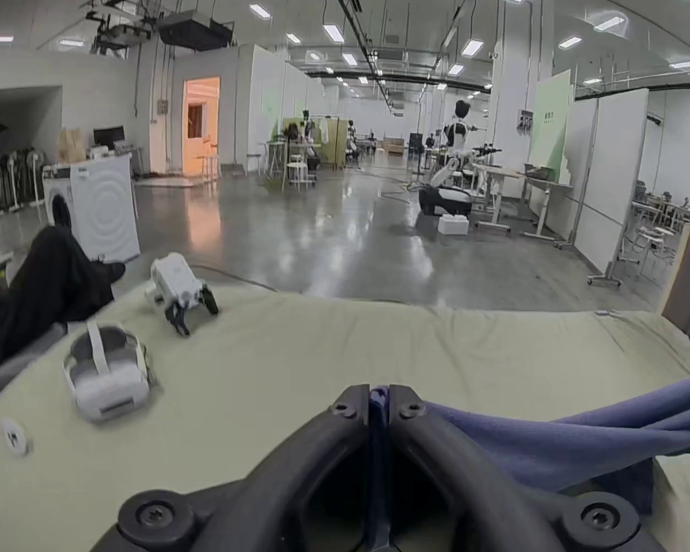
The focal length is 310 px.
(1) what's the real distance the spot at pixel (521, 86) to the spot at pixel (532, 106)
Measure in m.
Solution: 0.418 meters.
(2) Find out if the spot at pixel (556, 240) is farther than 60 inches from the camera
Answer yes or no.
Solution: Yes.
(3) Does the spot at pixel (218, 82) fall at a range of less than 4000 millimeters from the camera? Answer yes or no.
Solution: No.
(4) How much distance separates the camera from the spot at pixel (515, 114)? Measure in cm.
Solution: 446.9 centimeters.
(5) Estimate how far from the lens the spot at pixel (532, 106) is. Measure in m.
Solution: 4.289 meters.
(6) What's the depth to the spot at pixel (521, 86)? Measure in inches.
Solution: 166.8 inches.
